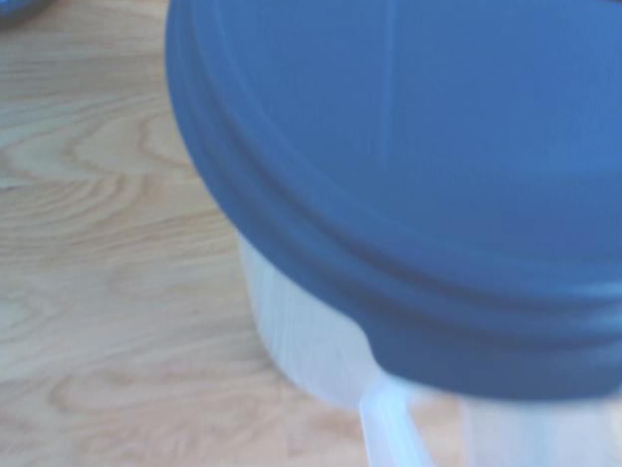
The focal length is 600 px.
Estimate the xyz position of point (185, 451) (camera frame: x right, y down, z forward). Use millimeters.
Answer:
(-56, 98, 275)

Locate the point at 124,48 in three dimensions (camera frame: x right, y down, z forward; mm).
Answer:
(-110, -110, 361)

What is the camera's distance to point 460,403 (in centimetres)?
29.2

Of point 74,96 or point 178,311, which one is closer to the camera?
point 178,311

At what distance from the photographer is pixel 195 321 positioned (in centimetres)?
29.9

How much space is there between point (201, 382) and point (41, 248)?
108 millimetres

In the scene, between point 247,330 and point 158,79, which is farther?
point 158,79

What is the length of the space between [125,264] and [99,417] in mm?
75

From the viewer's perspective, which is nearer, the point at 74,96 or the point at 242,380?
the point at 242,380

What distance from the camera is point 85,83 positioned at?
34.9 centimetres

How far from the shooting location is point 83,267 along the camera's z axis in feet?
1.01

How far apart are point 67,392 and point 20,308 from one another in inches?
1.93

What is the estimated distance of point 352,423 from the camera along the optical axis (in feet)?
0.94

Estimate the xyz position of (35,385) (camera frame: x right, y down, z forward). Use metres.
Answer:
(-0.127, 0.070, 0.282)

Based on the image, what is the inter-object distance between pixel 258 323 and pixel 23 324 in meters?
0.11

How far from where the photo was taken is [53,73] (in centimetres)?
35.1

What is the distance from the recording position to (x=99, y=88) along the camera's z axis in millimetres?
349

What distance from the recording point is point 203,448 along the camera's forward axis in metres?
0.28

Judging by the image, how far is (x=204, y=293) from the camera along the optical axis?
1.001ft

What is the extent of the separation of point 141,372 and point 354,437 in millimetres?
105

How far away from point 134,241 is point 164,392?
0.261 feet
